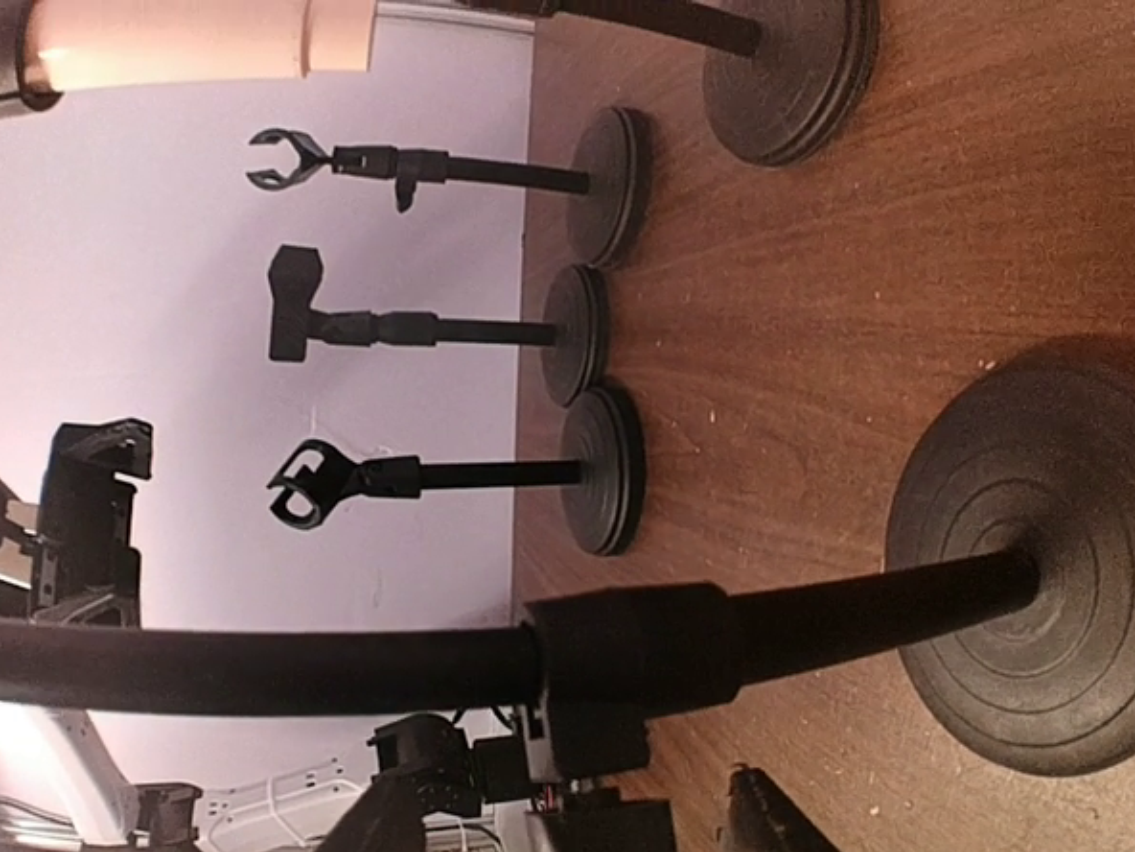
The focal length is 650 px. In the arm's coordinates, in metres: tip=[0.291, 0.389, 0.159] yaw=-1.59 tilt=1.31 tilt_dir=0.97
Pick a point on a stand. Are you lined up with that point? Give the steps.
Stand: pixel (570, 336)
Going straight down, the gripper lands at: (1036, 682)
Gap right in the image: about -0.323 m
Gap up in the image: about 0.191 m
Image right, in the arm's axes = (cos(yaw), sin(yaw)) = (cos(-1.59), sin(-1.59)) = (-0.019, -1.000)
Image up, in the arm's axes = (-sin(yaw), cos(yaw)) = (1.000, -0.019)
Move = gap right * image right + gap up * image up = -0.323 * (-0.019, -1.000) + 0.191 * (1.000, -0.019) = (0.197, 0.319) m
Target = tip + move = (0.291, 0.389) + (0.197, 0.319) = (0.488, 0.708) m
Distance to move = sqrt(0.197^2 + 0.319^2) = 0.375 m
Lined up (within 0.02 m)? 0.375 >= 0.02, so no
